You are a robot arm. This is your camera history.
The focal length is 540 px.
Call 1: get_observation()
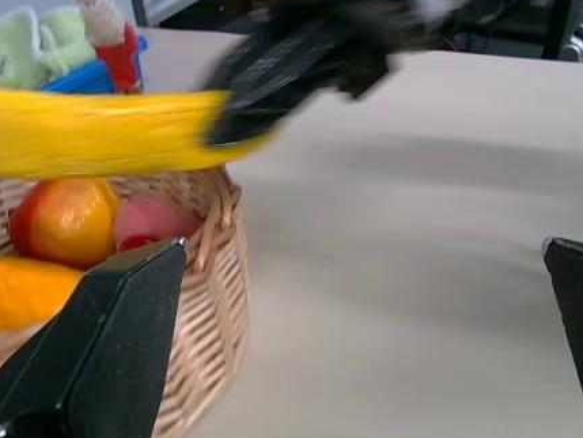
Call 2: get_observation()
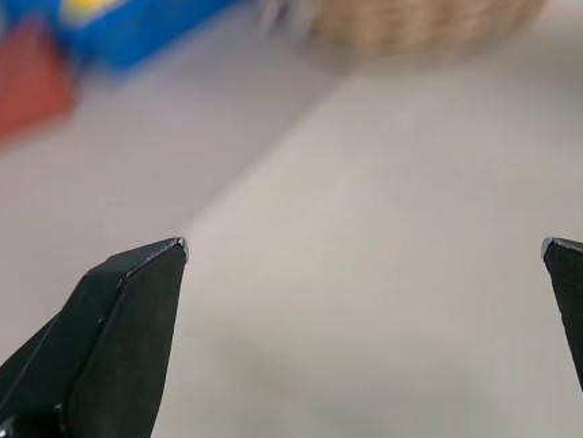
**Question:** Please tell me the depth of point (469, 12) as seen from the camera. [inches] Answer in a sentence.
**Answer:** The estimated depth of point (469, 12) from the camera is 13 inches.

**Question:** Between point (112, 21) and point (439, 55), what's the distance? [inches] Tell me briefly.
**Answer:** Straight-line distance, point (112, 21) to point (439, 55): 10 inches.

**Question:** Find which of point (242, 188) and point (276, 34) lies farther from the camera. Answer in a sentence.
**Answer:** Given point (242, 188) and point (276, 34), the farther one from the lens is point (276, 34).

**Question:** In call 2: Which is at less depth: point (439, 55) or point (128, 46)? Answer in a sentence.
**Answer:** Of the two, point (439, 55) and point (128, 46), the one nearest the camera is point (439, 55).

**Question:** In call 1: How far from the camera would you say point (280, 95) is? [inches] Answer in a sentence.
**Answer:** The distance between the camera and point (280, 95) comes out to 8 inches.

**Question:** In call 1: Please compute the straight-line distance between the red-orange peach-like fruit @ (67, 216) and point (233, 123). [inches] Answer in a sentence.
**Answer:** Measured point to point, the red-orange peach-like fruit @ (67, 216) and point (233, 123) are 7 inches apart.

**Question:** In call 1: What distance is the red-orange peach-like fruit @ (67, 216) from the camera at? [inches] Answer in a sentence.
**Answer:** The red-orange peach-like fruit @ (67, 216) is at a depth of 13 inches.

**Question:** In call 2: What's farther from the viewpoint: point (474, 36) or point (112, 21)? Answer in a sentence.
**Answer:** Of point (474, 36) and point (112, 21), the camera is farther from point (112, 21).

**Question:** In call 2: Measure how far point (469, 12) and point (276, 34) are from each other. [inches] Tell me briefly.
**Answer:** The 3D distance between point (469, 12) and point (276, 34) comes to 6 inches.

